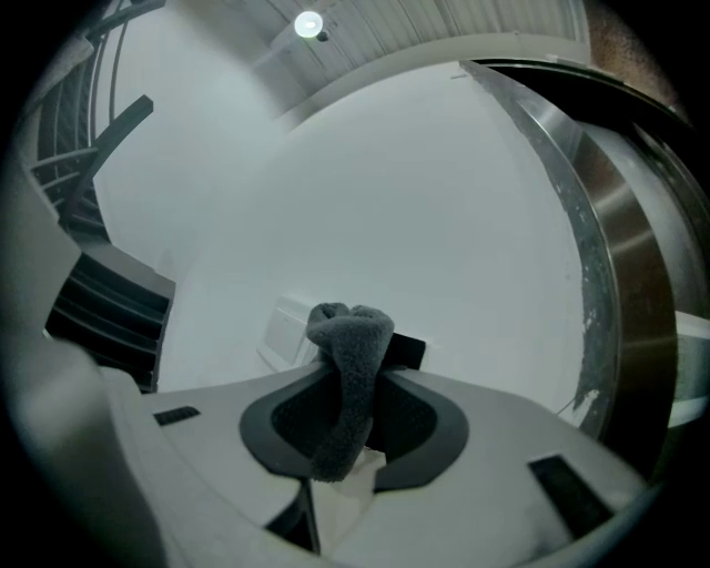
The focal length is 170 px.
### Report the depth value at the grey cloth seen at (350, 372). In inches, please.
Maybe 3.3 in.

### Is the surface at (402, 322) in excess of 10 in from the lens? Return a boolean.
False

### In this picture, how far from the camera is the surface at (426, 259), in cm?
Roughly 11.9 cm.

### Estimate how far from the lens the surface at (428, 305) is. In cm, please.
I'd estimate 10.5 cm.

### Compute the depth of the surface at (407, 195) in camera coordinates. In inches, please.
I'd estimate 6.2 in.

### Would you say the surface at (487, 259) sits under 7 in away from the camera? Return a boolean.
True

